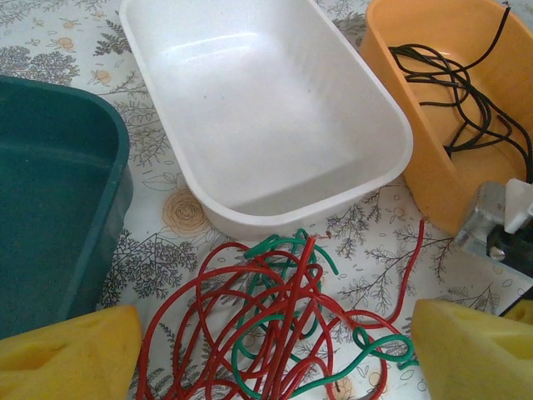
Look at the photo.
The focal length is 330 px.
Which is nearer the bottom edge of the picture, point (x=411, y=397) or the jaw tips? point (x=411, y=397)
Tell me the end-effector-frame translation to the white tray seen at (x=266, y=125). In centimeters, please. 0.5 cm left / 0.5 cm up / 22.5 cm forward
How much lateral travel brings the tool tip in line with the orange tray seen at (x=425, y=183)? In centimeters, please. 11.8 cm right
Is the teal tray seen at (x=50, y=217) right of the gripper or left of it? left
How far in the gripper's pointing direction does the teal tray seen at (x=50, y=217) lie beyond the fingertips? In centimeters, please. 13.2 cm
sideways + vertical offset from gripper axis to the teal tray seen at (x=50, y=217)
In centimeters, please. 15.9 cm left / 3.9 cm down
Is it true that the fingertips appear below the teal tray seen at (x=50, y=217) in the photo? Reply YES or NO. YES
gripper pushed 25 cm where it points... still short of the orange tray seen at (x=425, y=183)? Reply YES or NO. NO
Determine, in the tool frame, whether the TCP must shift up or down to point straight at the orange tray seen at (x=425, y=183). down
